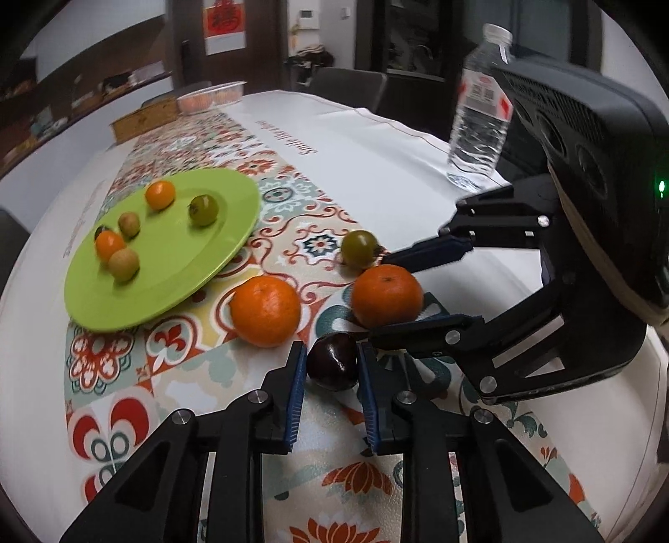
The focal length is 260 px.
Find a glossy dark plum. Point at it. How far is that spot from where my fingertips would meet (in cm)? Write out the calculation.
Where the fingertips would meet: at (331, 350), depth ≈ 13.1 cm
Glossy dark plum: at (333, 361), depth ≈ 11.2 cm
Ahead = object depth - fingertip depth = 11.2 - 13.1 = -1.9 cm
Right of the fingertips ≈ 0.1 cm
Down from the fingertips ≈ 0.0 cm
Distance = √(ahead² + right² + down²) = √((-1.9)² + 0.1² + 0.0²) = 1.9 cm
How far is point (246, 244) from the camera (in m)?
0.199
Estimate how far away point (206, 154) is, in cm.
34.7
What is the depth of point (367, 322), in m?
0.136
